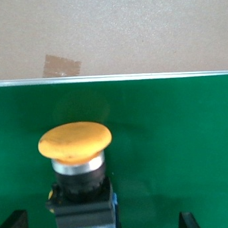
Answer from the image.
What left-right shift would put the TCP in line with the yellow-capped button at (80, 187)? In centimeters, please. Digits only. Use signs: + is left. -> 1.3
